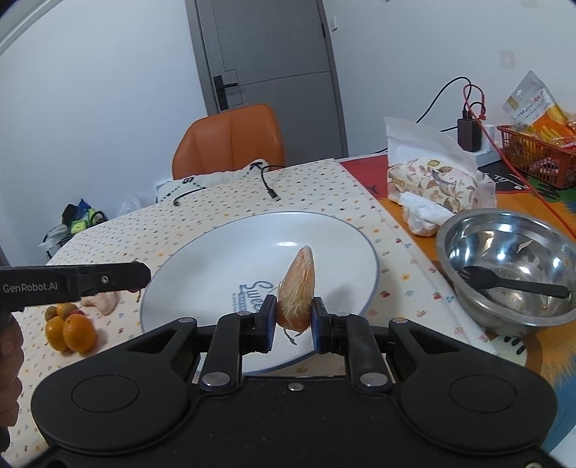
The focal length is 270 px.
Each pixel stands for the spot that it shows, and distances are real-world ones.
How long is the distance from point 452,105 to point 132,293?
95.6 centimetres

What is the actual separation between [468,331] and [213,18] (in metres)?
1.90

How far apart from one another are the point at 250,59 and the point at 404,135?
1.54 m

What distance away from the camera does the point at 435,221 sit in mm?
262

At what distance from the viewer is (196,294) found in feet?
0.81

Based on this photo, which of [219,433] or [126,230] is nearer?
[219,433]

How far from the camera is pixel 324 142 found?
1760 millimetres

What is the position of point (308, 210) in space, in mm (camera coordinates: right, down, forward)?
(17, -38, 383)

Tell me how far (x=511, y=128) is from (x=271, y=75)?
1.47m

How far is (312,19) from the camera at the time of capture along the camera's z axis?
1.33 meters

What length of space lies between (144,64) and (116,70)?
0.719 feet

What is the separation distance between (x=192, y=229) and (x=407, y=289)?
31.9cm

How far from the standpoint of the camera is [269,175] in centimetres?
56.7

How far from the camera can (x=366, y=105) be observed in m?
1.31

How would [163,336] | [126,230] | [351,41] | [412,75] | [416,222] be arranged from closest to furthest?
1. [163,336]
2. [416,222]
3. [126,230]
4. [412,75]
5. [351,41]

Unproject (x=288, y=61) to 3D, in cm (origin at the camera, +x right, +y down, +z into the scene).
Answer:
(-5.2, -112.3, 145.4)

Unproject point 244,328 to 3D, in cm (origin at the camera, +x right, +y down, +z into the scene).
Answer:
(-1.9, 3.3, 9.3)

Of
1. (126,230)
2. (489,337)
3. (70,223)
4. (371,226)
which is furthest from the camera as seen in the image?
(70,223)

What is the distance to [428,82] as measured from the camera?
754 mm

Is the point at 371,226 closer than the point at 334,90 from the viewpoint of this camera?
Yes

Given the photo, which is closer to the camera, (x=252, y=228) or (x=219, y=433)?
(x=219, y=433)

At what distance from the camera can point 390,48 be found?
0.88 metres

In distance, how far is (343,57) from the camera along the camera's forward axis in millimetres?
1352
